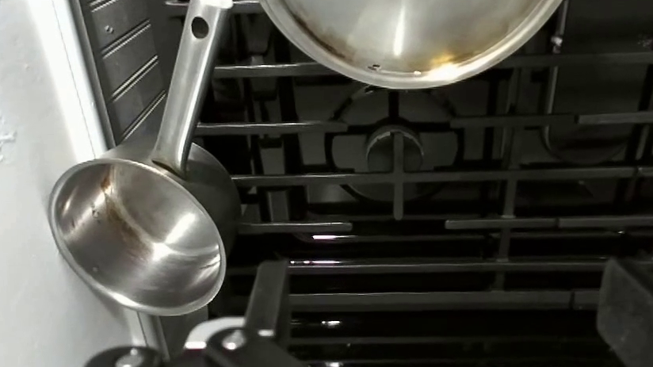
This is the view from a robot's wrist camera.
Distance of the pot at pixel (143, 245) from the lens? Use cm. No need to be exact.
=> 56 centimeters
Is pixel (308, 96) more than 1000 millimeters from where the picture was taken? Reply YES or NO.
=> NO
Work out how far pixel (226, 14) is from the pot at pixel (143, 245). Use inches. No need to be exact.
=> 11 inches
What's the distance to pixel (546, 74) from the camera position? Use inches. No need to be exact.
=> 19 inches
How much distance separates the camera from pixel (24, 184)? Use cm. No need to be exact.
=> 45 centimeters
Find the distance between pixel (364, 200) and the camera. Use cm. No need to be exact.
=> 57 centimeters
